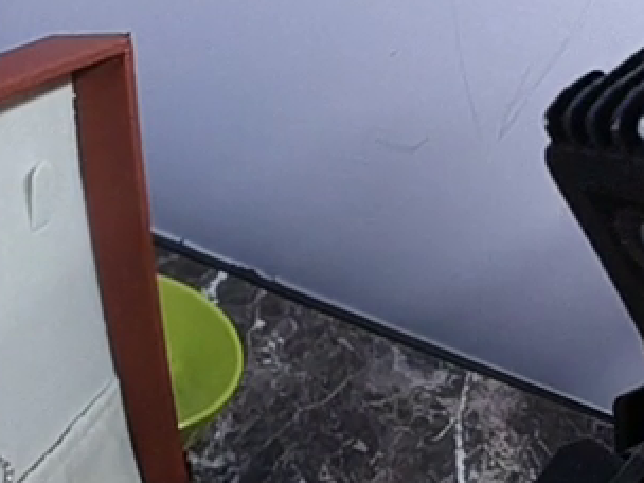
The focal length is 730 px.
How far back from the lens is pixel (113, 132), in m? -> 0.189m
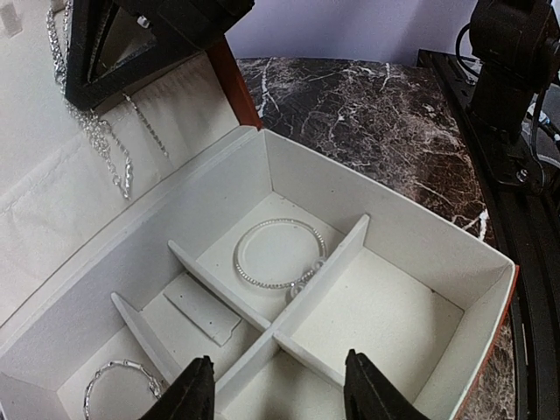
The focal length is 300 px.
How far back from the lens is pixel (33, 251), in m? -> 0.123m
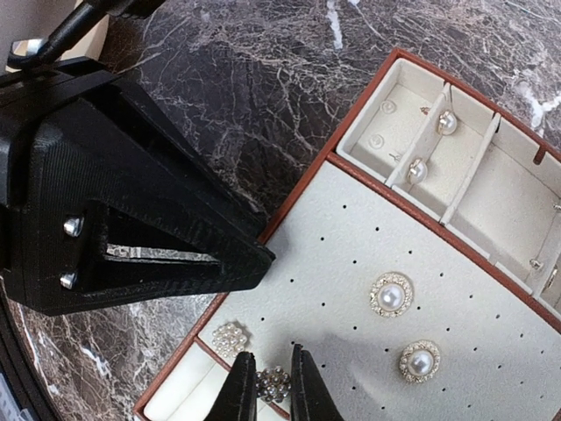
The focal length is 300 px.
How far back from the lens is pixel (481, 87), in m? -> 0.118m
